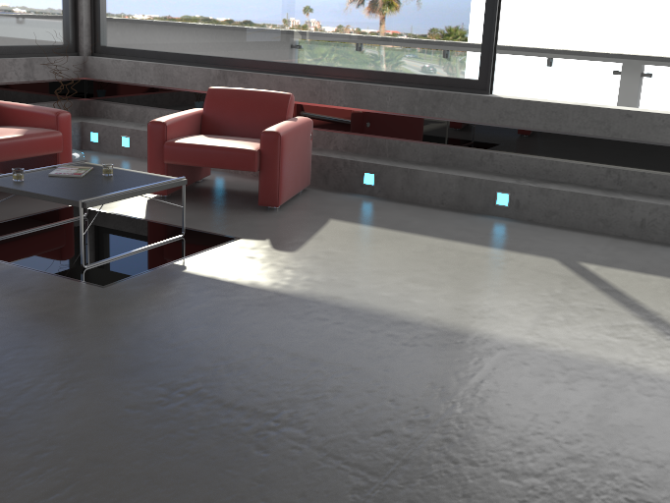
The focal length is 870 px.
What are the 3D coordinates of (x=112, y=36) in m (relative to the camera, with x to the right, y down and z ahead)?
(-2.49, -2.40, 9.72)

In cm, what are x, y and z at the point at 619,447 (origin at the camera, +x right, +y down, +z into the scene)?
(115, 79, 352)

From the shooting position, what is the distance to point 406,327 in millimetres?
4713

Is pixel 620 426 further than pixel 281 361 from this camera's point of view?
No

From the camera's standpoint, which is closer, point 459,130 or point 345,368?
point 345,368

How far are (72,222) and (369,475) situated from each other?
402cm

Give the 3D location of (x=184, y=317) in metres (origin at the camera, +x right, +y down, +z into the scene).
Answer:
(-0.81, 0.35, 4.68)

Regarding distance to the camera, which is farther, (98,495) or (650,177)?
(650,177)

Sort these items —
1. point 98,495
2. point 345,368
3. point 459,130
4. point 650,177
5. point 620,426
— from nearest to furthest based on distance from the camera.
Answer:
point 98,495, point 620,426, point 345,368, point 650,177, point 459,130

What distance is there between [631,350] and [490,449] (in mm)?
1478

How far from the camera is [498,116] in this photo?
7.63m

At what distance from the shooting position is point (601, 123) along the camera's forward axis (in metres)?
7.23

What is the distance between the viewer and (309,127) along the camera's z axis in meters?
7.78

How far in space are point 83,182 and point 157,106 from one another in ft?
12.2

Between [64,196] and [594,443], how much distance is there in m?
3.50

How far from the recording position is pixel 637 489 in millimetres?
3213

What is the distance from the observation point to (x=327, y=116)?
27.7ft

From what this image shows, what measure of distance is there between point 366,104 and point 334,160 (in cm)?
64

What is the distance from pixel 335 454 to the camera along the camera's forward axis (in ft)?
11.0

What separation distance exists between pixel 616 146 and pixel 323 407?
4489mm

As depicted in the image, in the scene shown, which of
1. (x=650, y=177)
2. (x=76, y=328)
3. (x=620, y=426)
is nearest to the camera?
(x=620, y=426)

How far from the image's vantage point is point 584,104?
24.1 ft

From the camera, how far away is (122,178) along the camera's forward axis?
606cm
